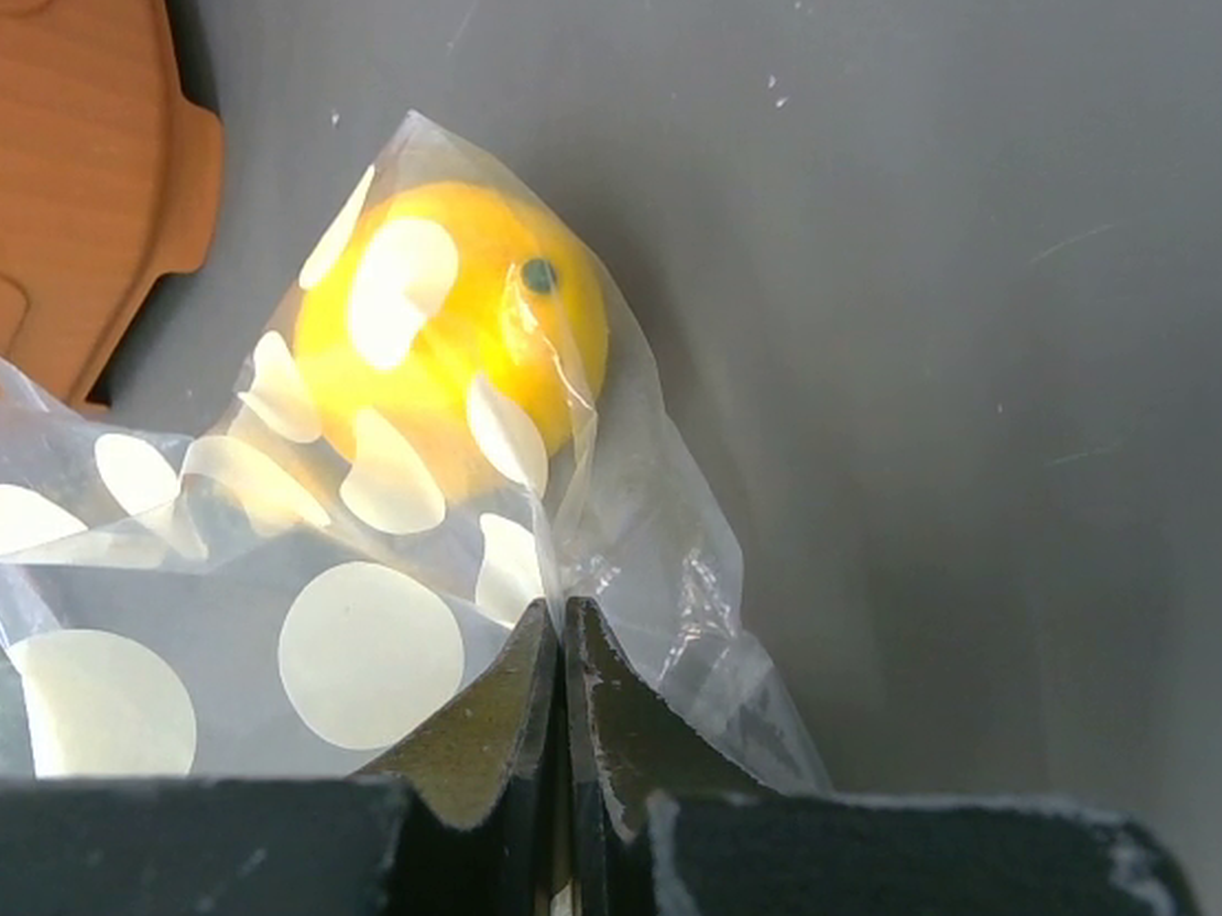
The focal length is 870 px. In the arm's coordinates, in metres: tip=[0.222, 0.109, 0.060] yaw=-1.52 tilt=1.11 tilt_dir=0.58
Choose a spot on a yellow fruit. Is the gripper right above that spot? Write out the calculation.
Yellow fruit: pixel (456, 335)
Where the gripper would land: (727, 595)
Error right in the image ≈ -0.022 m
Error up in the image ≈ 0.050 m
Image right, in the arm's axes = (cos(yaw), sin(yaw)) = (cos(-1.52), sin(-1.52)) = (0.051, -0.999)
Image up, in the arm's axes = (-sin(yaw), cos(yaw)) = (0.999, 0.051)
Move = error right × image right + error up × image up = -0.022 × (0.051, -0.999) + 0.050 × (0.999, 0.051) = (0.049, 0.025) m
Target = tip + move = (0.222, 0.109) + (0.049, 0.025) = (0.271, 0.134) m
Distance to move = √(0.049² + 0.025²) = 0.055 m
Lined up (within 0.02 m)? 0.055 ≥ 0.02, so no
